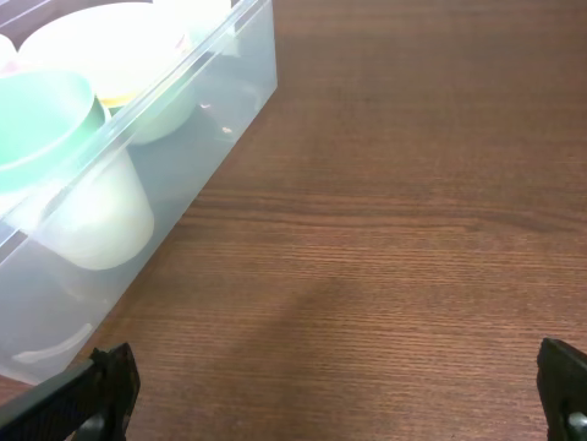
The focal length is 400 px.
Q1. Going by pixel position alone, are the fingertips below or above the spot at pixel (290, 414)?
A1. Above.

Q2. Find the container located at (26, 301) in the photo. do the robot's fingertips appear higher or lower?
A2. Lower.

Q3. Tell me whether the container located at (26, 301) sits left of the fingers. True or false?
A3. True.

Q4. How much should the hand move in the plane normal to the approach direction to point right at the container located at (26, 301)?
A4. Left 13.7 cm / down 3.7 cm.

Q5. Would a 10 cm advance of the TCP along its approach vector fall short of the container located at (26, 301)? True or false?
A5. False.

